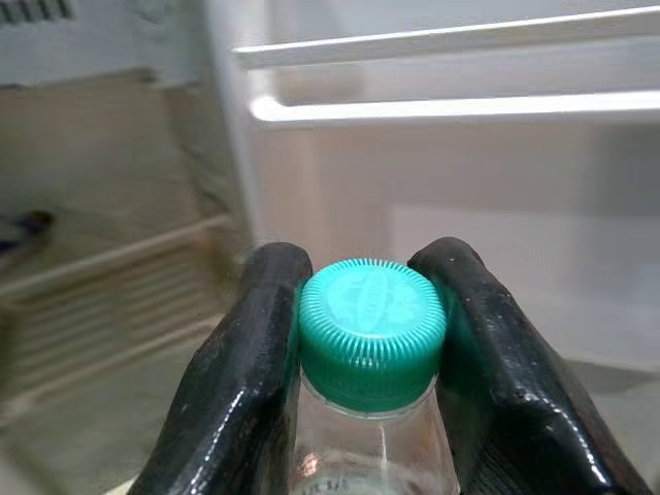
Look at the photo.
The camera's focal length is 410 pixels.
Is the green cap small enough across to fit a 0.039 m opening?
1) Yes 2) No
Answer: 1) Yes
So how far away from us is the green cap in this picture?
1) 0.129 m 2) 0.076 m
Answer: 2) 0.076 m
